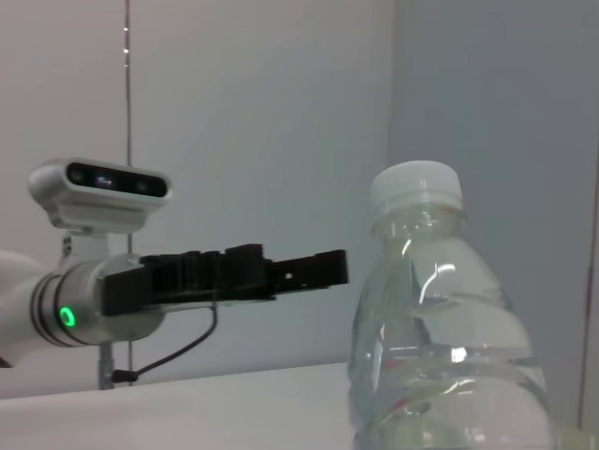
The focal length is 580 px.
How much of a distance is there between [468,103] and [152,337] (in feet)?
1.694

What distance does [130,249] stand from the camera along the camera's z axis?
30.85 inches

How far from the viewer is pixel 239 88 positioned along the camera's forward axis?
0.813 metres

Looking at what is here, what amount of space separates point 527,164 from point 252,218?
1.260ft

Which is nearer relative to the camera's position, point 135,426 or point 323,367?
point 135,426

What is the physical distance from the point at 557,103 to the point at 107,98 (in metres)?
0.529

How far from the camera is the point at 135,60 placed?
759mm

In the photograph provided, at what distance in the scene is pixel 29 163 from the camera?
0.731 meters

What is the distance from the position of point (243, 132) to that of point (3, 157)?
30.2cm

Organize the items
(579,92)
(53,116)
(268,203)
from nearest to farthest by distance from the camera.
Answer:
1. (579,92)
2. (53,116)
3. (268,203)

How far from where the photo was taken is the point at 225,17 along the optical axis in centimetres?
79.4

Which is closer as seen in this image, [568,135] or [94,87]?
[568,135]

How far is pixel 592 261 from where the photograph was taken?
0.551 m

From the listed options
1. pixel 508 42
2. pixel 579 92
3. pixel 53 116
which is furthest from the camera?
pixel 53 116

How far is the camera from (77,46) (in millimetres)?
734

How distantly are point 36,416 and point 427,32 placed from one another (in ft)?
2.239

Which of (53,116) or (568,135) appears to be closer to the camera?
(568,135)

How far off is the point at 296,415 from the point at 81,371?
0.296 m

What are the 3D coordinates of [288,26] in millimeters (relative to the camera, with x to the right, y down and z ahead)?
(-15, -279, 828)

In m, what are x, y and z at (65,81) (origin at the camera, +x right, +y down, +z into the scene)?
(-0.290, -0.177, 0.734)

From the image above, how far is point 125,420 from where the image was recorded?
2.222 feet

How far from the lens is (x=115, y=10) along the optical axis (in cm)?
74.4

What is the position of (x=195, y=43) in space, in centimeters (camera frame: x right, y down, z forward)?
(-13.8, -24.0, 78.4)
